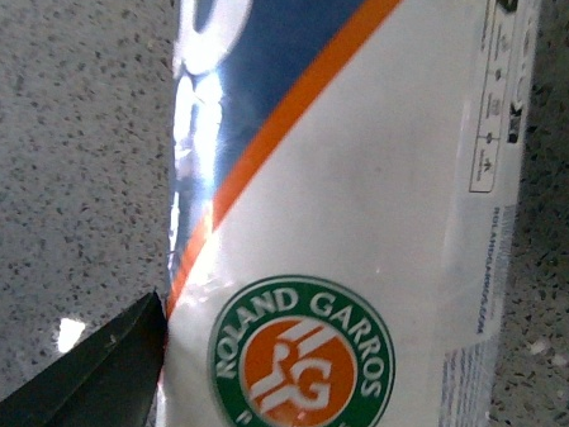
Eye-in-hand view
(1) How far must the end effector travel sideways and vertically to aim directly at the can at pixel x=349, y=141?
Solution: Left by 0.4 cm; up by 3.9 cm
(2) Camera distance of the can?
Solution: 7.6 cm
